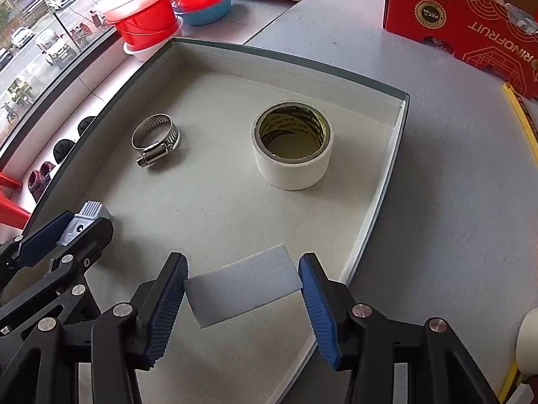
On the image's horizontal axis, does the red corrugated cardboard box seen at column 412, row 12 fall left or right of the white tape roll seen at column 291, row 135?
Right
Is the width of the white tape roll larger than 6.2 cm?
No
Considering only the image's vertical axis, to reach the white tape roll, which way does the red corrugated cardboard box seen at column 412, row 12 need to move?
Down
